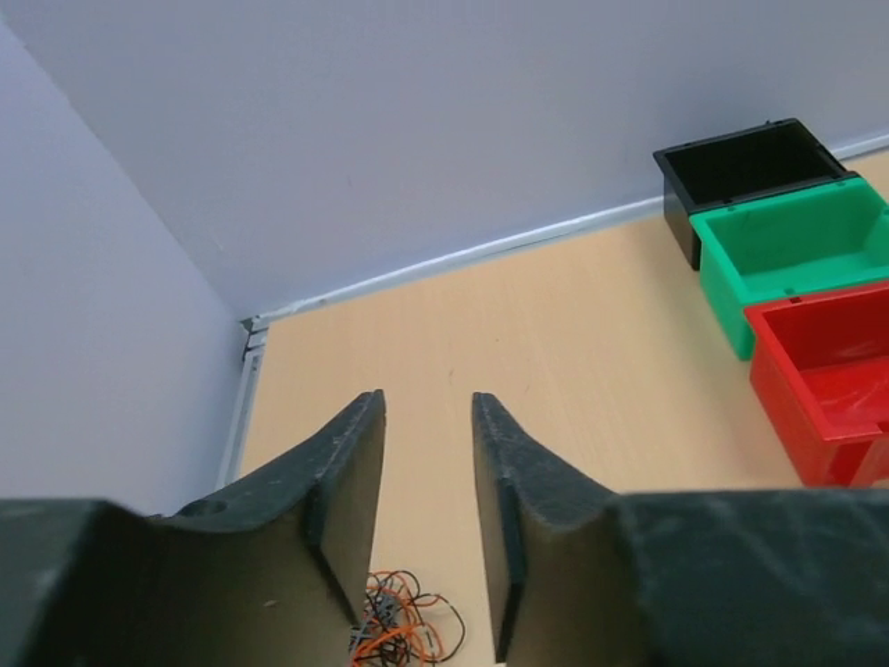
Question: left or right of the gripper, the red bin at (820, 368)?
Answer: Right for the red bin.

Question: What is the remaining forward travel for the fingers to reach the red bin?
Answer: The red bin is 169 mm ahead.

